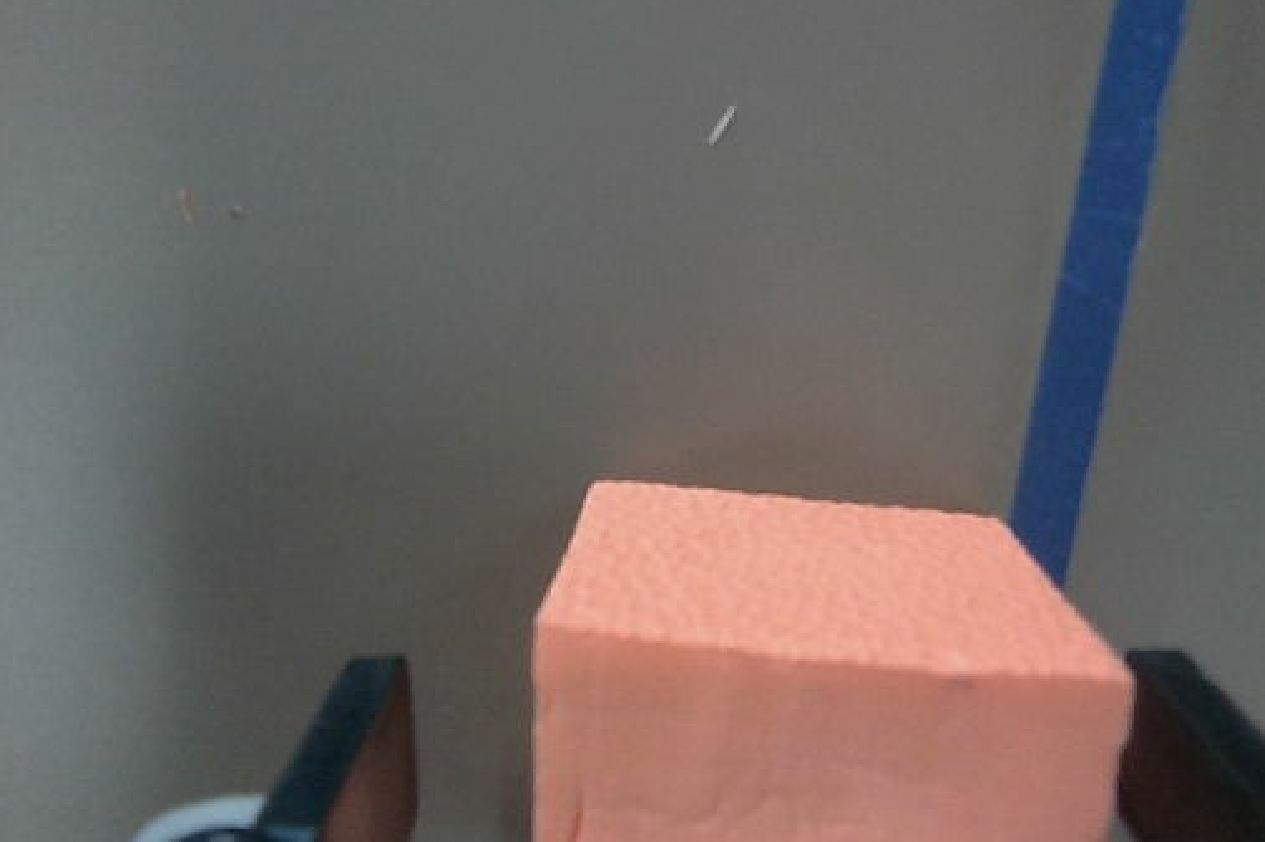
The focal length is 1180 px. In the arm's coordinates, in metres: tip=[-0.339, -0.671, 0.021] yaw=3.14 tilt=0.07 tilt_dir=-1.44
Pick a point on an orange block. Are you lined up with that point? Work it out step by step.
Orange block: pixel (833, 722)
Spot straight below the gripper: (761, 689)
Offset right in the image ≈ 0.006 m
Offset up in the image ≈ 0.013 m (as if seen from straight overhead; perspective puts the point's pixel below the landing spot)
Image right, in the arm's axes = (cos(yaw), sin(yaw)) = (cos(3.14), sin(3.14)) = (-1.000, 0.002)
Image up, in the arm's axes = (-sin(yaw), cos(yaw)) = (-0.002, -1.000)
Move = offset right × image right + offset up × image up = 0.006 × (-1.000, 0.002) + 0.013 × (-0.002, -1.000) = (-0.006, -0.013) m
New position = tip + move = (-0.339, -0.671) + (-0.006, -0.013) = (-0.345, -0.684) m
Distance to move = √((-0.006)² + (-0.013)²) = 0.014 m
Lined up (within 0.02 m)? 0.014 < 0.02, so yes
